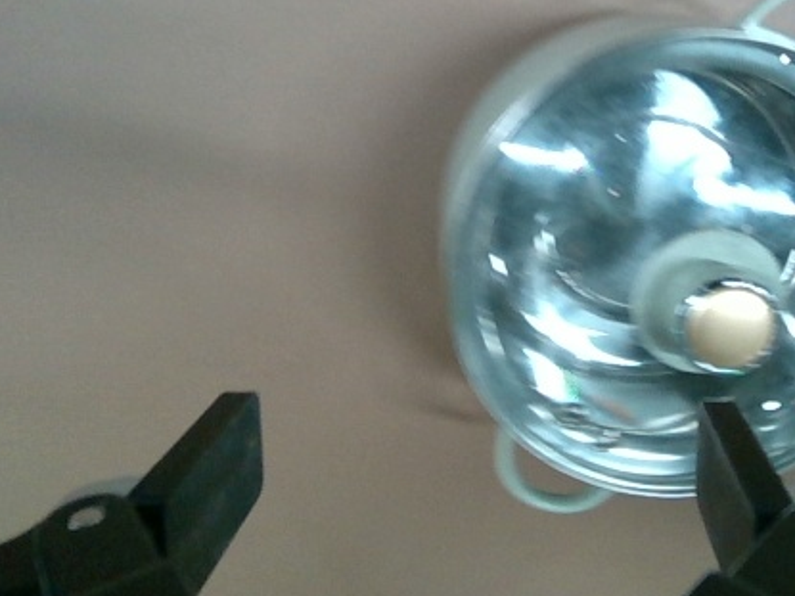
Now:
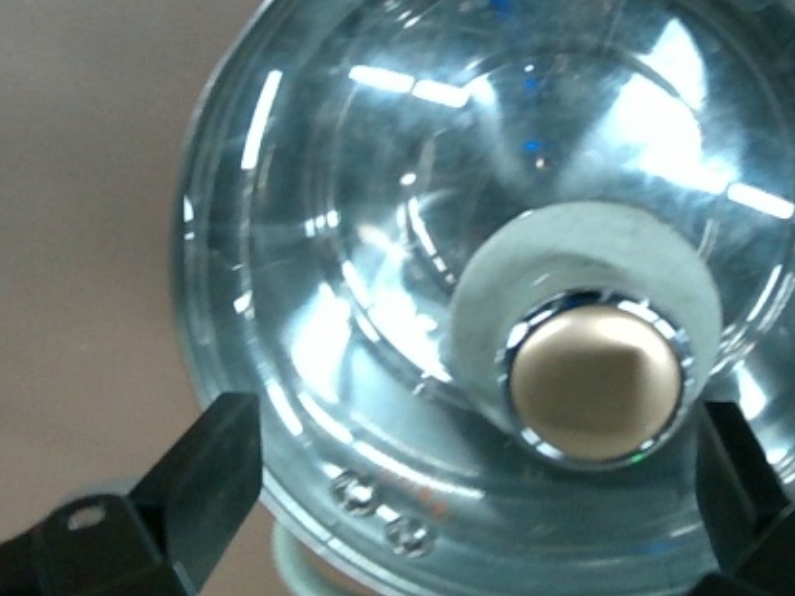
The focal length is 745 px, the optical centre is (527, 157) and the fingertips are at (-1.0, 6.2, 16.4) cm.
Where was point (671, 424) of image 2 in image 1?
[775, 346]
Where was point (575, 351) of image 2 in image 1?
[721, 313]
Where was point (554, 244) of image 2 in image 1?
[690, 255]
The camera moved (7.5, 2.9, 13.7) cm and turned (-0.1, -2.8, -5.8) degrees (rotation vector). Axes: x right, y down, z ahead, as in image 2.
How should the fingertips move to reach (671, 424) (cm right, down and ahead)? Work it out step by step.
In image 1: (775, 346)
Lens distortion: small
Corrected for the turn = (775, 346) rotated by (0.1, 2.8, 5.8) degrees = (795, 374)
Parallax in x = 795 − 671 = 124 px
Pixels from centre = 795 − 527 = 268 px
Depth = (focal length × move right − pixels from centre × move ahead) ÷ parallax = (745 × 7.5 − 268 × 13.7) ÷ 124 = (5587.5 − 3671.6) ÷ 124 = 1915.9 ÷ 124 = 15.5 cm
Right of the camera = (x − centre x) × depth ÷ focal length = (671 − 527) × 15.5 ÷ 745 = 3.0 cm
Down from the camera = (y − centre y) × depth ÷ focal length = (424 − 157) × 15.5 ÷ 745 = 5.6 cm
Offset = (right, down, depth) − fingertips = (3.0, 5.6, 15.5) − (-1.0, 6.2, 16.4) = (4.0, -0.6, -0.9) cm
Is that point where the fingertips would close? maybe
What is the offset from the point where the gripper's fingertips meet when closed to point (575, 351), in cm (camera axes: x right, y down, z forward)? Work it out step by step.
In image 1: (721, 313)
Lens distortion: small
Corrected for the turn = (721, 313) rotated by (0.1, 2.8, 5.8) degrees = (743, 335)
Parallax in x = 743 − 575 = 168 px
Pixels from centre = 743 − 527 = 216 px
Depth = (focal length × move right − pixels from centre × move ahead) ÷ parallax = (745 × 7.5 − 216 × 13.7) ÷ 168 = (5587.5 − 2959.2) ÷ 168 = 2628.3 ÷ 168 = 15.6 cm
Right of the camera = (x − centre x) × depth ÷ focal length = (575 − 527) × 15.6 ÷ 745 = 1.0 cm
Down from the camera = (y − centre y) × depth ÷ focal length = (351 − 157) × 15.6 ÷ 745 = 4.1 cm
Offset = (right, down, depth) − fingertips = (1.0, 4.1, 15.6) − (-1.0, 6.2, 16.4) = (2.0, -2.1, -0.8) cm
Is that point where the fingertips would close? no
